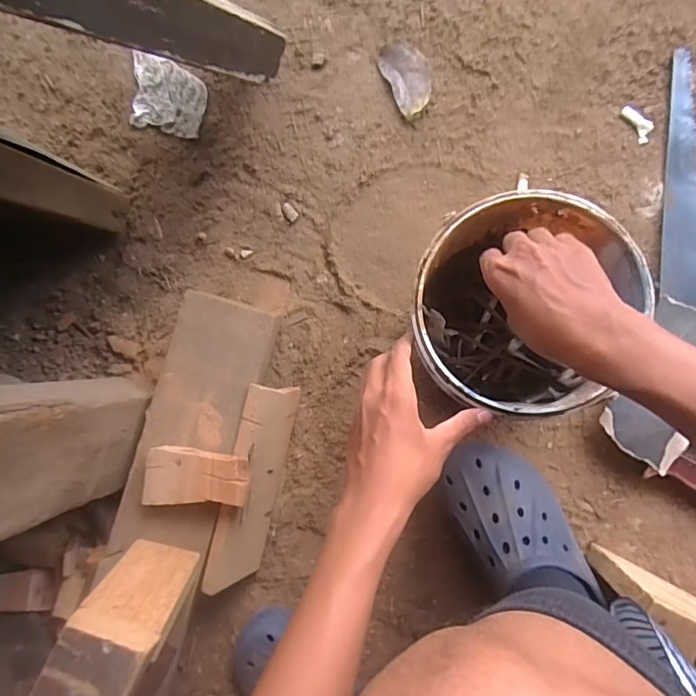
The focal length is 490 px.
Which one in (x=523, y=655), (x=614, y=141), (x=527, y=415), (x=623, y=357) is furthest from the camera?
(x=614, y=141)

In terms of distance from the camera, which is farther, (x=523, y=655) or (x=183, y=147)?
(x=183, y=147)

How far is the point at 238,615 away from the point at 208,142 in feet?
1.932

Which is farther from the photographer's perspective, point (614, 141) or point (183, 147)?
point (183, 147)

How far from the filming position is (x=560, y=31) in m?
0.571

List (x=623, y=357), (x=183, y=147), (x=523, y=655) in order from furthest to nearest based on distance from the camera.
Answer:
(x=183, y=147) > (x=623, y=357) > (x=523, y=655)

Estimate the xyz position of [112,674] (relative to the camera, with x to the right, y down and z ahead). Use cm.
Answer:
(-17.0, 23.6, 35.6)

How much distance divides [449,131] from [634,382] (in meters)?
0.404

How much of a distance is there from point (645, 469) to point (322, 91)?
57.9 centimetres

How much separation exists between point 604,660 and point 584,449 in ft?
1.338

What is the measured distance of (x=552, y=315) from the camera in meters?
0.332

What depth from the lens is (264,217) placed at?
617 millimetres

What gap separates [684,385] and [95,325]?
2.085ft

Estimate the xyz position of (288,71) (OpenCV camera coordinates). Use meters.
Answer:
(-0.074, -0.345, 0.614)

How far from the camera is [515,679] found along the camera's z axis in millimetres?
147

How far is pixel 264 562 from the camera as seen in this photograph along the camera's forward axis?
598 millimetres

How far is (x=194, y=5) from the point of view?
1.369 feet

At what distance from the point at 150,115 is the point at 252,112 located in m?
0.135

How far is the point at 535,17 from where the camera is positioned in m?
0.573

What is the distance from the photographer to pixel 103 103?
0.649 m

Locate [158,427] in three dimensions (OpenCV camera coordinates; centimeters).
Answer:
(-20.5, 8.6, 53.2)

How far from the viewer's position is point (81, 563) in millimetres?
576

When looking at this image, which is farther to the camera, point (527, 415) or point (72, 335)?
point (72, 335)
